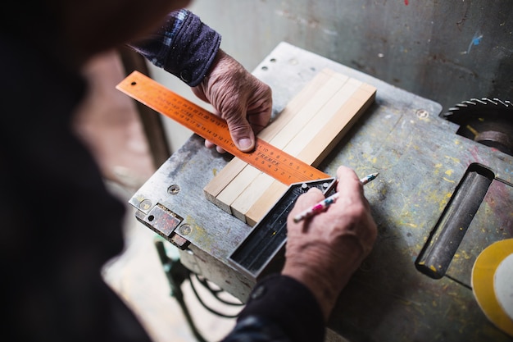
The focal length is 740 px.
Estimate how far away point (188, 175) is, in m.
0.862
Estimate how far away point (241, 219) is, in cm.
81.9
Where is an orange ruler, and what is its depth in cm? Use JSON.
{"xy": [217, 130], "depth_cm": 88.1}
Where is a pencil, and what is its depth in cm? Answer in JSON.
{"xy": [329, 201], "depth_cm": 75.7}
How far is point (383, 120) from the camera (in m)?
0.895
